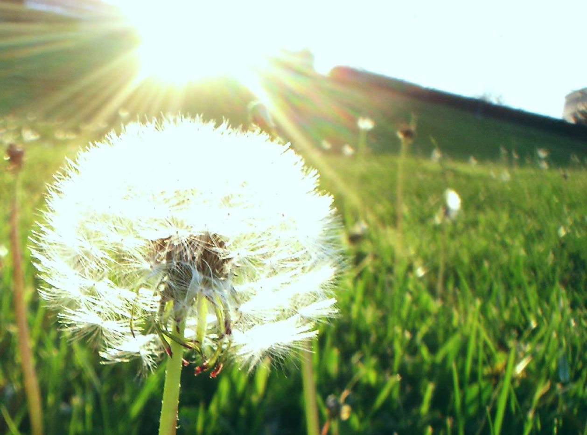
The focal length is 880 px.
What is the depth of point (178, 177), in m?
0.127
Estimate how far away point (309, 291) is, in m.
0.131
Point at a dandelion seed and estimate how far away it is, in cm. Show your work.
Pixel: (189, 245)
Edges: (37, 233), (337, 257)
Apparent size = √((337 - 37)² + (257 - 233)²) = 301 px
Actual size ≈ 4.4 cm
Distance from the camera = focal length · actual size / apparent size = 880 · 4.4 / 301 = 12.9 cm
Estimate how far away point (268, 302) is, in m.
0.129
